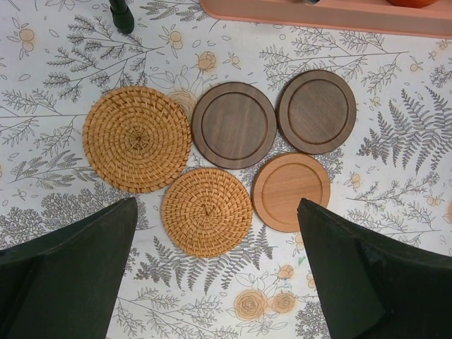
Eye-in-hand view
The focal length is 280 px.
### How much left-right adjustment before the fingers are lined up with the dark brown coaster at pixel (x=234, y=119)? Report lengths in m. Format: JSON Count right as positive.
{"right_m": 0.015}

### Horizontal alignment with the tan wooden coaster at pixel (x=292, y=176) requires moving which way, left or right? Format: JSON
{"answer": "right"}

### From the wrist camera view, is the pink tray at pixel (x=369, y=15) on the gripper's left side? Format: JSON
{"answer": false}

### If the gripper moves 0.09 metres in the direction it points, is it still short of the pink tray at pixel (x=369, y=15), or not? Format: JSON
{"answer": true}

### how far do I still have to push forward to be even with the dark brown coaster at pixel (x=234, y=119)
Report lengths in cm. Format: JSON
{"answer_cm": 14.3}

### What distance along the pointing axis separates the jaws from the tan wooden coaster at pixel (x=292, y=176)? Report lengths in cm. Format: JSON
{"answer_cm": 10.9}

